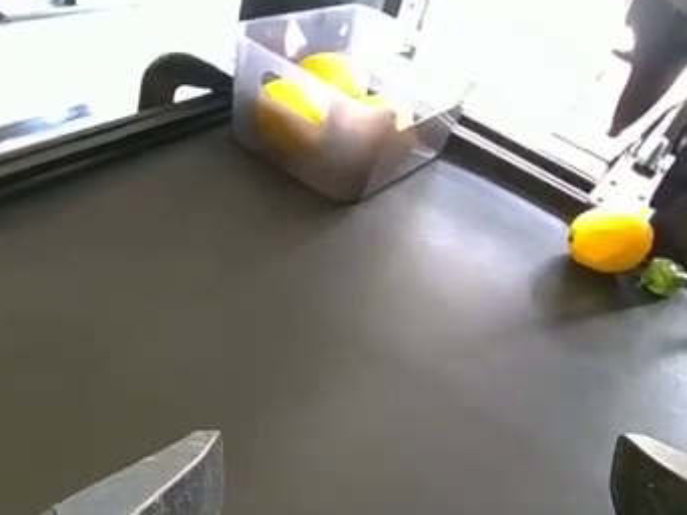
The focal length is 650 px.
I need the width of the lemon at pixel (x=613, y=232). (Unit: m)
Looks like 0.065 m.
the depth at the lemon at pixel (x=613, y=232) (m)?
It's roughly 0.510 m from the lens.
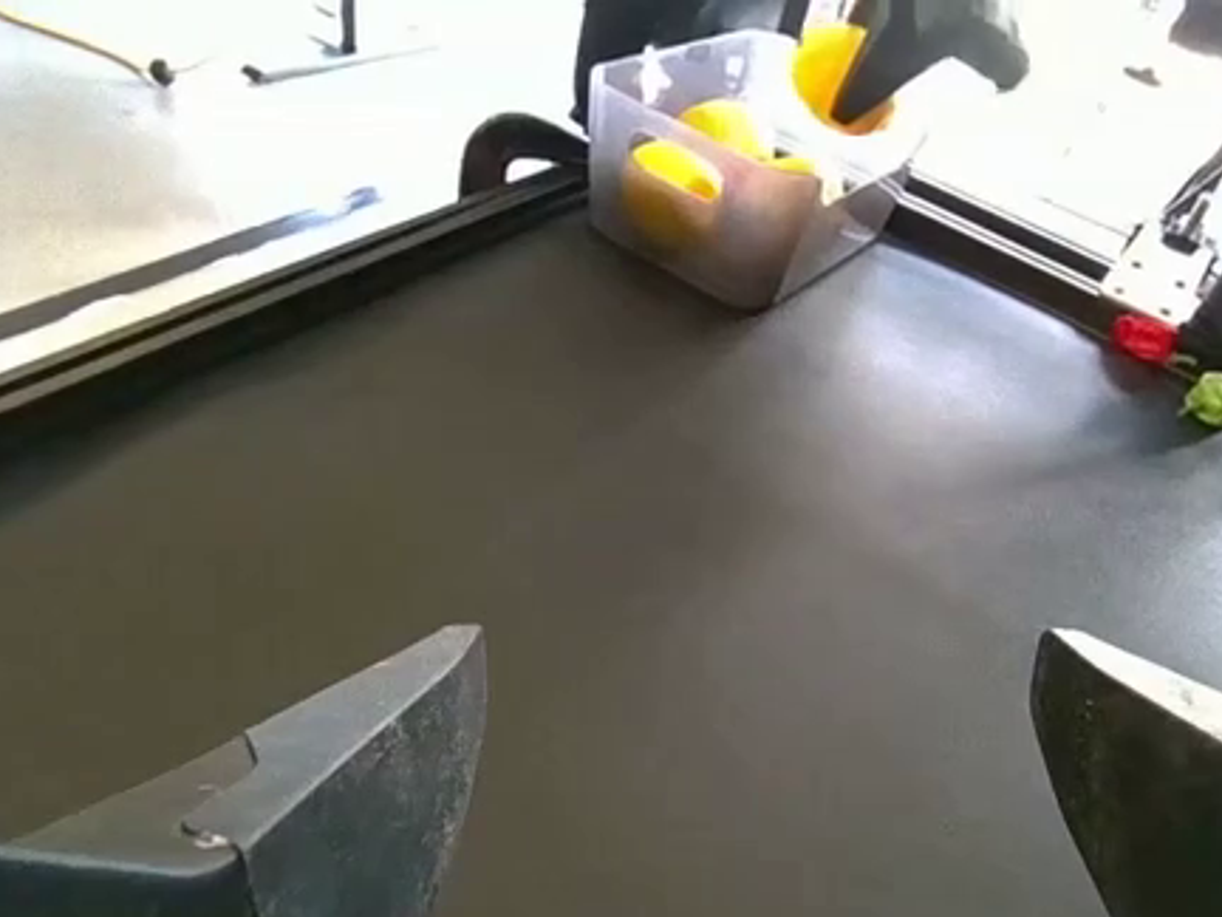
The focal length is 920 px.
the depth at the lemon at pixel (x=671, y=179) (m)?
It's roughly 0.466 m from the lens.
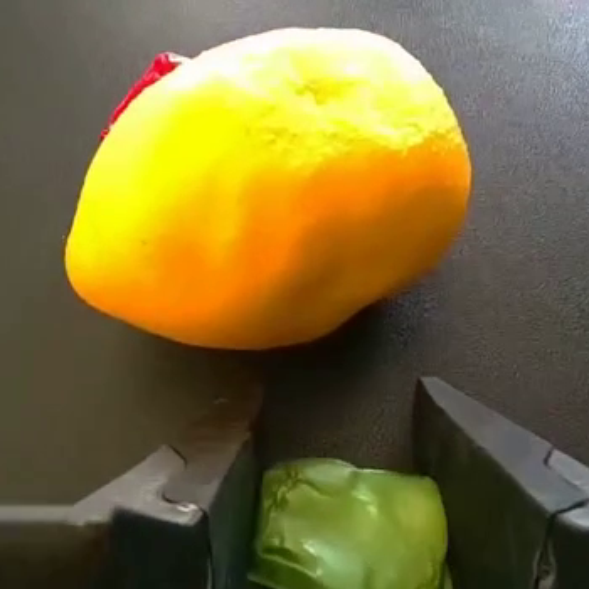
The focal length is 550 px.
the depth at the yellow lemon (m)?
It's roughly 0.083 m from the lens.
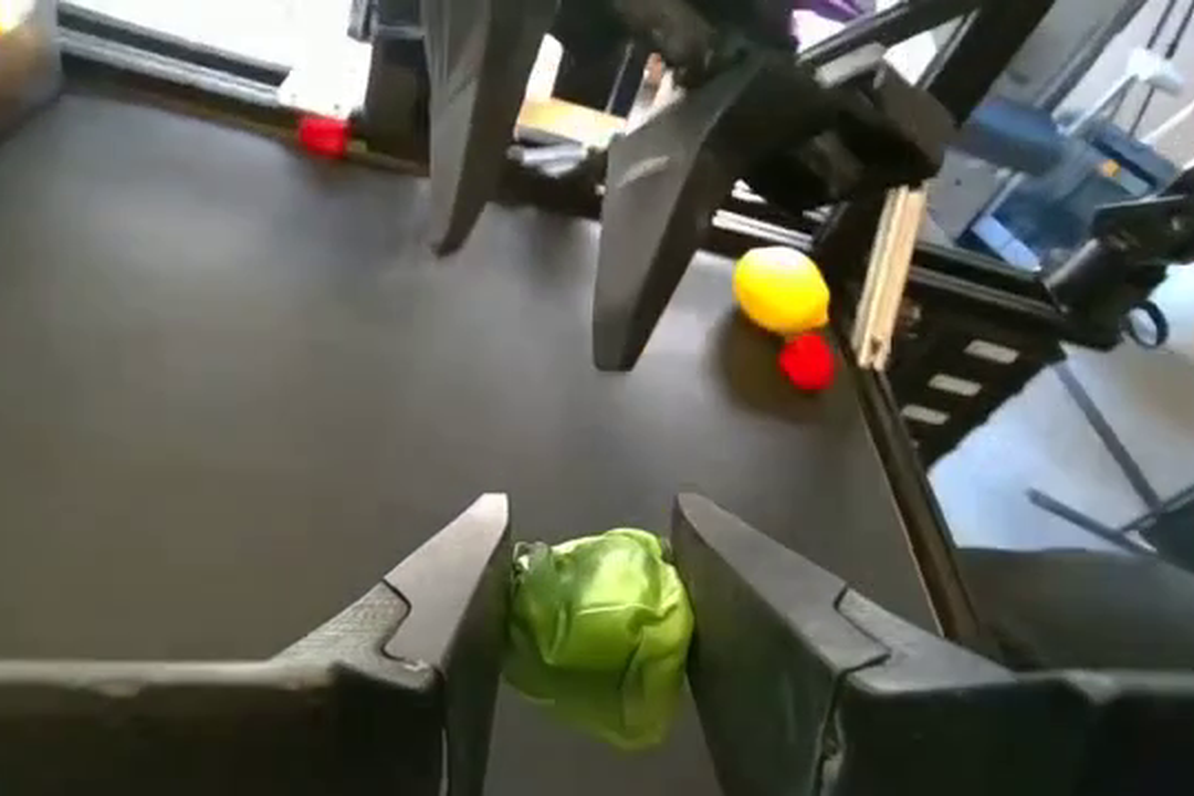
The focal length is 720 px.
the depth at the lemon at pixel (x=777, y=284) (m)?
It's roughly 0.488 m from the lens.
